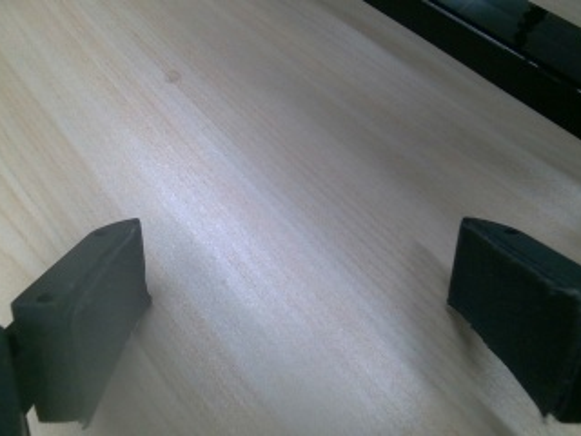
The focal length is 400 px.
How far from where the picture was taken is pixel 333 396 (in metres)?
0.09

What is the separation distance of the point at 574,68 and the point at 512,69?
0.02 meters

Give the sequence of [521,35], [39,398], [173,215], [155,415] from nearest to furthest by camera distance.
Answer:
1. [39,398]
2. [155,415]
3. [173,215]
4. [521,35]

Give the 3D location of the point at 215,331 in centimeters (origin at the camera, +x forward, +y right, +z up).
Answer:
(9.8, -1.9, -2.9)

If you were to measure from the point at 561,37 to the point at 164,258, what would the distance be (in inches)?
5.75

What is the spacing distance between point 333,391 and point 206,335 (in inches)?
1.32

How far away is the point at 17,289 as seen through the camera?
0.10 metres

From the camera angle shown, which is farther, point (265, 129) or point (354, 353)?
point (265, 129)

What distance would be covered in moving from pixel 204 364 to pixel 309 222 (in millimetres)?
48

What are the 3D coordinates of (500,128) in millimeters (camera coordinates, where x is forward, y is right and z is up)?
(133, 68, 29)

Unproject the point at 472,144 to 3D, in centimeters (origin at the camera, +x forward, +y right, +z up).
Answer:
(13.0, 5.8, 2.3)

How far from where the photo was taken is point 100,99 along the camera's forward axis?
135 millimetres

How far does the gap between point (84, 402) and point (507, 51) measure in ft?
0.51

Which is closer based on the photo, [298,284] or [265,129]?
[298,284]

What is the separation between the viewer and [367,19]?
0.16 metres

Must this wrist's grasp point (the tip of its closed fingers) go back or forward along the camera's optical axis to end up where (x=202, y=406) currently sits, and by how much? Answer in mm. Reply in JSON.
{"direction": "back", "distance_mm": 23}

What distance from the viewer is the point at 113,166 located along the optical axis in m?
0.12

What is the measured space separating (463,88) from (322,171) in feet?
0.20

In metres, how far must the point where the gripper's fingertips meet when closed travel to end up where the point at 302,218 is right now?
0.009

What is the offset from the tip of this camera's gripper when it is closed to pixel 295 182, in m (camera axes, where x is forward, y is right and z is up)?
(0.008, 0.001, 0.019)

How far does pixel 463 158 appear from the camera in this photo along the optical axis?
127mm

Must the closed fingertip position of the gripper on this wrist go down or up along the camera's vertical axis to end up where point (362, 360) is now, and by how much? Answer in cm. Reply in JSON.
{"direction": "down", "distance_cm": 2.6}

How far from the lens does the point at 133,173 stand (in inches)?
4.73

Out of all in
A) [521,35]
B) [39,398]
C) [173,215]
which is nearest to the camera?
[39,398]

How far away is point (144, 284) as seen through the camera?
9.6 cm

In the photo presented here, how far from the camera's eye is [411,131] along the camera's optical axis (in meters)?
0.13
